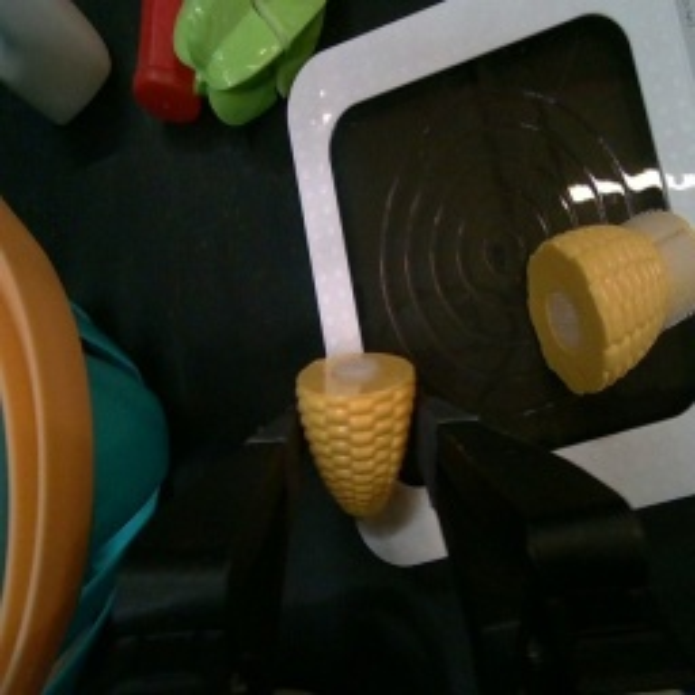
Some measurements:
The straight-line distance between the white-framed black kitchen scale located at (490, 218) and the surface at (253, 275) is 102 mm.
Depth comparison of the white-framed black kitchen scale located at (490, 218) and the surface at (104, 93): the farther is the surface at (104, 93).
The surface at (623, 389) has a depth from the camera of 162 mm.
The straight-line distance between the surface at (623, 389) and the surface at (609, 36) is 105 mm.
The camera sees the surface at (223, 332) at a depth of 189 mm.
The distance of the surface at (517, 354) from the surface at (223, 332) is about 124 mm.
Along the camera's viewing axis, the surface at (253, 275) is 188 mm out.
